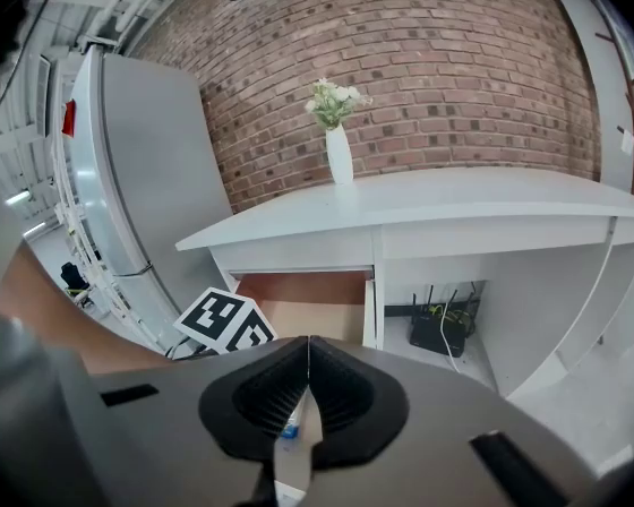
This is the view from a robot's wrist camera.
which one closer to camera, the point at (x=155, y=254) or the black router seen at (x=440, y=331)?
the point at (x=155, y=254)

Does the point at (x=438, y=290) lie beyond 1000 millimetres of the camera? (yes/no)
no

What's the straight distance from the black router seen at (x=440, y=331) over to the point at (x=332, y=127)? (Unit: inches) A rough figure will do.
38 inches

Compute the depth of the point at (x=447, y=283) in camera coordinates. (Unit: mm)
714 millimetres

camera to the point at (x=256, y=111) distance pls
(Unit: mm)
624 millimetres

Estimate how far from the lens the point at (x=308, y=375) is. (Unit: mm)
96 millimetres

